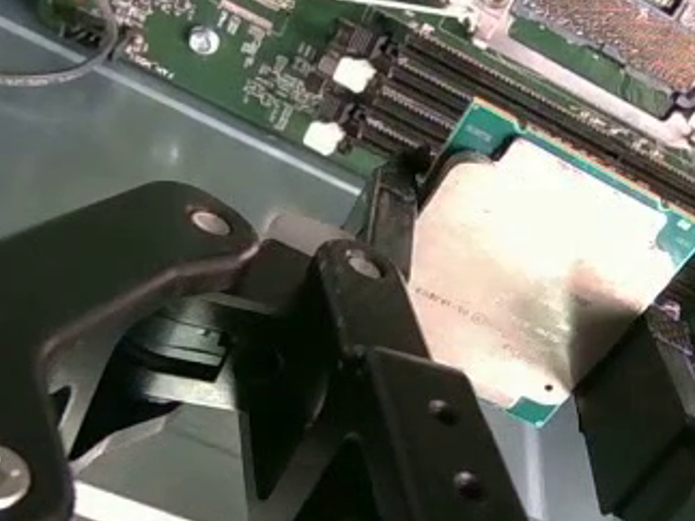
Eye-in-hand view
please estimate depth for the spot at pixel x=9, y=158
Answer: 0.204 m
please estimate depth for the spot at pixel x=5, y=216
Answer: 0.188 m
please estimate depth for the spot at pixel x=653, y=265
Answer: 0.138 m
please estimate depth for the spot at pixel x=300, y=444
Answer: 0.101 m
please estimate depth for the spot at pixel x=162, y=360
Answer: 0.106 m
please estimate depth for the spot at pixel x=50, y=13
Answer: 0.249 m
